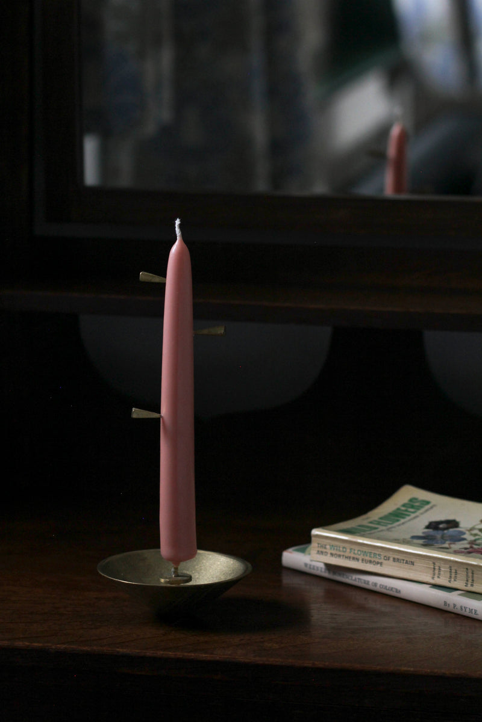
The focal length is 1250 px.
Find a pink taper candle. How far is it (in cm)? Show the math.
Pixel: (177, 409)
Edge pixels: (177, 221), (177, 565)
Size in the image = 565 - 221 = 344 px
Physical size: about 21.7 cm
Distance = focal length * physical size / size in the image = 1250 * 21.7 / 344 = 78.9 cm
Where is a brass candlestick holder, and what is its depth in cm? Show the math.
Pixel: (163, 585)
Edge pixels: (98, 570), (249, 573)
Size in the image = sqrt((249 - 98)^2 + (573 - 570)^2) = 151 px
Physical size: about 9.8 cm
Distance = focal length * physical size / size in the image = 1250 * 9.8 / 151 = 81.1 cm
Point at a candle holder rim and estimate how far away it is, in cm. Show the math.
Pixel: (188, 585)
Edge pixels: (97, 569), (251, 570)
Size in the image = sqrt((251 - 97)^2 + (570 - 569)^2) = 154 px
Physical size: about 10.0 cm
Distance = focal length * physical size / size in the image = 1250 * 10.0 / 154 = 81.2 cm
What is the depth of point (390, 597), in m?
0.886
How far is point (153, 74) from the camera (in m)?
1.133
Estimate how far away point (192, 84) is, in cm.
113.4
